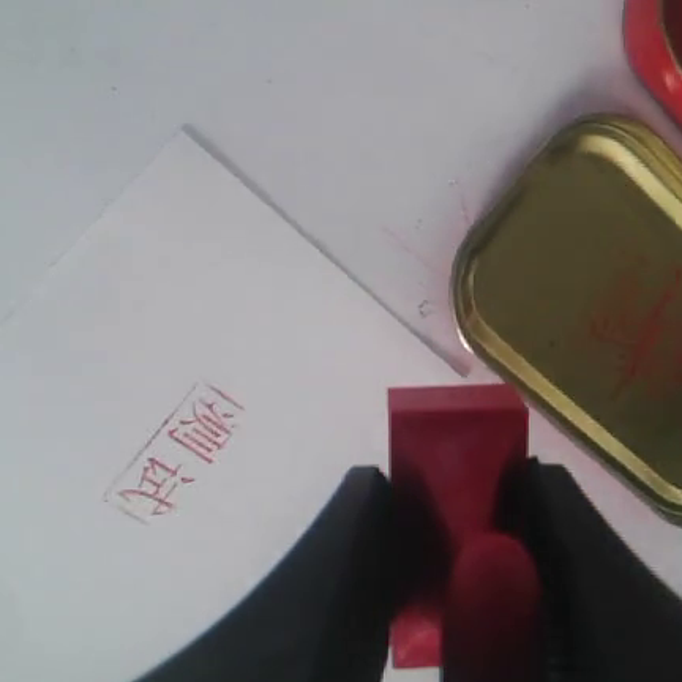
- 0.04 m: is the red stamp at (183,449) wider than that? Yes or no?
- no
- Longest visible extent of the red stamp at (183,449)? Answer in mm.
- approx. 42 mm
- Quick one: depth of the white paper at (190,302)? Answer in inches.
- approx. 8 in
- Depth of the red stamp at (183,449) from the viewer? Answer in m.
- approx. 0.22 m
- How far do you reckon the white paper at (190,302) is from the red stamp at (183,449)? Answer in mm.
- approx. 41 mm
